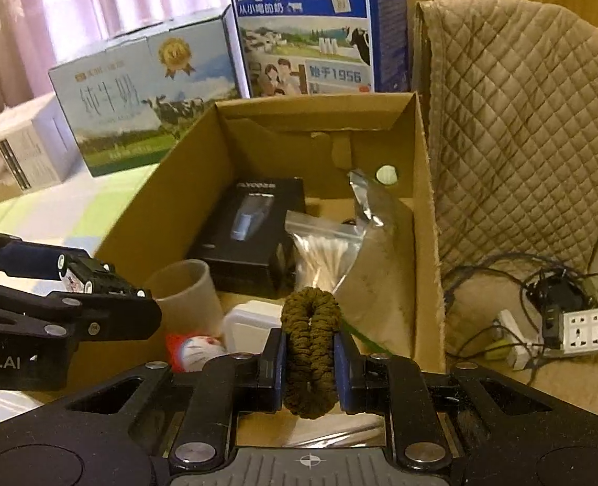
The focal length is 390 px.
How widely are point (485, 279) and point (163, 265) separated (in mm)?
649

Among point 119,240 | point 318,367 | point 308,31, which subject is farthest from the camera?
point 308,31

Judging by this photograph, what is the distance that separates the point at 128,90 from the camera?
49.6 centimetres

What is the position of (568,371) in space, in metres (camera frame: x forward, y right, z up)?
(0.553, 0.481, -0.228)

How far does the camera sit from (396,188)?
430 millimetres

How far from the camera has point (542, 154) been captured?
0.57 meters

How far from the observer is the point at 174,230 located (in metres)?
0.34

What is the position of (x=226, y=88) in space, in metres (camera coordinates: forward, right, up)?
(0.510, -0.101, 0.215)

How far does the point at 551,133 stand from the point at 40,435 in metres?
0.71

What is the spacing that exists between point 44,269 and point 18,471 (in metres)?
0.18

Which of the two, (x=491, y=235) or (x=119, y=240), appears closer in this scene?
(x=119, y=240)

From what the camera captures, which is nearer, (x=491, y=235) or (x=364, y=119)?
(x=364, y=119)

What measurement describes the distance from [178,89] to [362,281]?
394 millimetres

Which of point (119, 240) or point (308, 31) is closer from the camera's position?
point (119, 240)

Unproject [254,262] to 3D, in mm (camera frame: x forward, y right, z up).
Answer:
(336, -38, -16)

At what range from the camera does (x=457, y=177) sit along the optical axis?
60.0cm

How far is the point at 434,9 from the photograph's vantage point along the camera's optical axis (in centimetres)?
45.3

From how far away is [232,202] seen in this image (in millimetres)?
400

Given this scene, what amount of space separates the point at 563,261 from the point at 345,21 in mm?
646

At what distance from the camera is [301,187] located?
1.368ft

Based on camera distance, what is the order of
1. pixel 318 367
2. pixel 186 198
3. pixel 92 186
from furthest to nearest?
pixel 92 186 → pixel 186 198 → pixel 318 367

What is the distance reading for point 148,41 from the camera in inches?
17.69

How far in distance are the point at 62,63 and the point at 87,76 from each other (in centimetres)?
5.0
